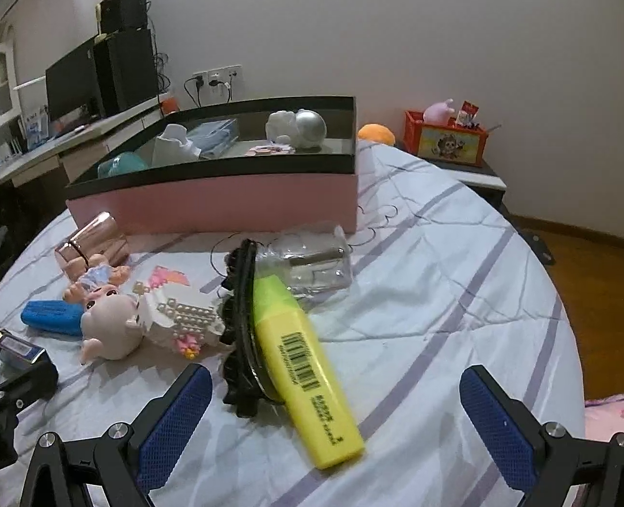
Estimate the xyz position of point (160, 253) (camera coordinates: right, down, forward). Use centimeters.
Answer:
(-11.6, -0.2, 20.7)

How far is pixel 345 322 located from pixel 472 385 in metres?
0.07

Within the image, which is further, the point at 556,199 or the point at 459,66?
the point at 556,199

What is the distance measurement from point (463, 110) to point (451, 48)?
0.30 m

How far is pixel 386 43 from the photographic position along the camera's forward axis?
3.256 feet

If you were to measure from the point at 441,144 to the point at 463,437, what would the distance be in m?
1.17

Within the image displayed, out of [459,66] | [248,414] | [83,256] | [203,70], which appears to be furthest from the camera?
[203,70]

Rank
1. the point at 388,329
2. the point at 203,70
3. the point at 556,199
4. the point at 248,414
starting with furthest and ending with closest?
the point at 556,199 > the point at 203,70 > the point at 388,329 > the point at 248,414

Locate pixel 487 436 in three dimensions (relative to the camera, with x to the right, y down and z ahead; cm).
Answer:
(5.7, 5.9, 7.2)

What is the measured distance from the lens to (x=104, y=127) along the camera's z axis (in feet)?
2.66

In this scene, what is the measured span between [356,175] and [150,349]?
0.530 feet

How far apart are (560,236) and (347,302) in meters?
1.93

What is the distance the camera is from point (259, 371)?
11.7cm

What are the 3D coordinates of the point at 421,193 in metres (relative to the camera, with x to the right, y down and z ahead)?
(0.096, -0.054, 0.248)

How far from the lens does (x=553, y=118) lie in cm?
100.9

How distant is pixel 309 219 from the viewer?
0.678ft

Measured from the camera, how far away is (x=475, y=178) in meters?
0.98

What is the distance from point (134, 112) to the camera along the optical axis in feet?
3.15

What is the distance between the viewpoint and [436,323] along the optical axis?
14.3cm

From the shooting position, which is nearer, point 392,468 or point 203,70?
point 392,468

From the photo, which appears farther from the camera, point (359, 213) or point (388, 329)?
point (359, 213)

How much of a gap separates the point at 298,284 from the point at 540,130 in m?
1.60

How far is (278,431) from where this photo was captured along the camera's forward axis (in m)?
0.11
